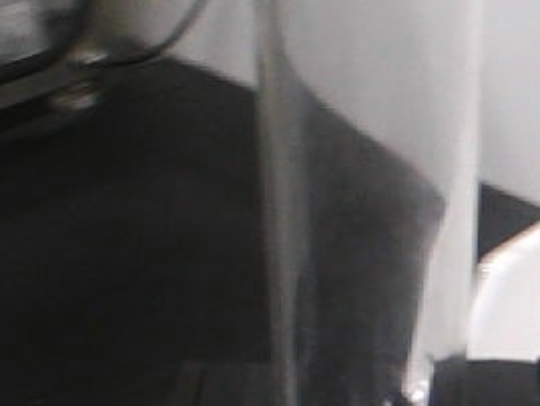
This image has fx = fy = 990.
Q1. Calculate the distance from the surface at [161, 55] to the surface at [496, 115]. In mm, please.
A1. 438 mm

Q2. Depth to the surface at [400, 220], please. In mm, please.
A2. 87 mm

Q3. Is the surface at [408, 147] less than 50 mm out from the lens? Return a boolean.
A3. False

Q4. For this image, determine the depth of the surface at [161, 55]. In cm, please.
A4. 109.8 cm

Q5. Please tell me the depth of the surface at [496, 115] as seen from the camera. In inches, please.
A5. 31.2 in

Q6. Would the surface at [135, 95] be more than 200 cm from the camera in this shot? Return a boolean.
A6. False

